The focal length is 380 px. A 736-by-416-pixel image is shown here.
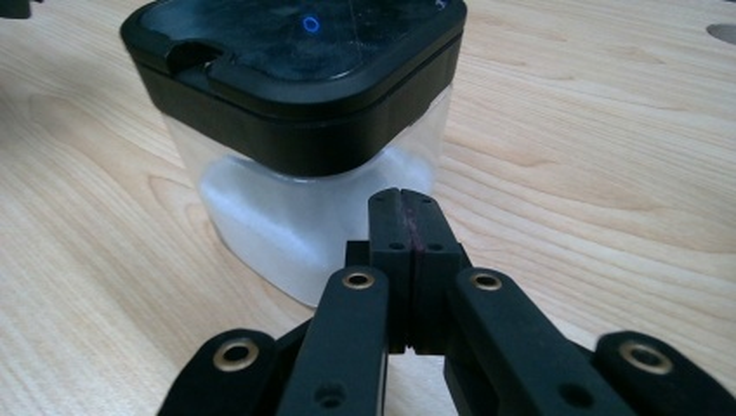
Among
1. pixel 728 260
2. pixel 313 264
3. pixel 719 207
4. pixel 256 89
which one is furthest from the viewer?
pixel 719 207

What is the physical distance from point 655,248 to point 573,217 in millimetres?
32

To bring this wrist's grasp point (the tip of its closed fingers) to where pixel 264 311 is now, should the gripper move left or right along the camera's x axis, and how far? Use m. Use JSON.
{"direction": "left", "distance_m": 0.045}

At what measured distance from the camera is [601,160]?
0.630 feet

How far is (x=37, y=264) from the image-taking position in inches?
5.79

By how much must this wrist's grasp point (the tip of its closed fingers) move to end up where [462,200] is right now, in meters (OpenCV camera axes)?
(0.034, -0.010, 0.059)

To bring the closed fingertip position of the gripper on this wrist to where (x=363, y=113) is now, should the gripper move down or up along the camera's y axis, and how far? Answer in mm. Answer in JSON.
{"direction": "up", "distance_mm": 28}

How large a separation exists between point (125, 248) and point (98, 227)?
0.020 metres

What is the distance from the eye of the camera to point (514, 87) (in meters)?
0.241

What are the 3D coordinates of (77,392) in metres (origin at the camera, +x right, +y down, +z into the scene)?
(-0.089, 0.057, 0.115)

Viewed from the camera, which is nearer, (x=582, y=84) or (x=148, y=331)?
(x=148, y=331)

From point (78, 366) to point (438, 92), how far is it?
0.145m

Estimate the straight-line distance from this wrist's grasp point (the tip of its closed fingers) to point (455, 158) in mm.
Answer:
93

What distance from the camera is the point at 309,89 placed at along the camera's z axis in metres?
0.082

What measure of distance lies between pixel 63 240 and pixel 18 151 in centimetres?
8.1

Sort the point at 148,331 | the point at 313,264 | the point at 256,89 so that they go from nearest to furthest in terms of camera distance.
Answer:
1. the point at 256,89
2. the point at 313,264
3. the point at 148,331

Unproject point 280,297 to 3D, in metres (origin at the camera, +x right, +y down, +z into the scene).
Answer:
(-0.032, 0.033, 0.138)

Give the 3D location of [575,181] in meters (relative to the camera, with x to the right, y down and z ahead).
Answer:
(0.100, -0.013, 0.181)

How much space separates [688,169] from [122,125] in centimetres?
30.1

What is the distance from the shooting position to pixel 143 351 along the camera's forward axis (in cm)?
12.4

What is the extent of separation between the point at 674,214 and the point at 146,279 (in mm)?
223

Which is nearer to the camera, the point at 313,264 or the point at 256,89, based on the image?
the point at 256,89

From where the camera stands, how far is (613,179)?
0.596ft

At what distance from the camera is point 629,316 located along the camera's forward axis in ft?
0.435

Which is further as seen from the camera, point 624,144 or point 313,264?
point 624,144

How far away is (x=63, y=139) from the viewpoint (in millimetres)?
203

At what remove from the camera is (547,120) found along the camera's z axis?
0.708ft
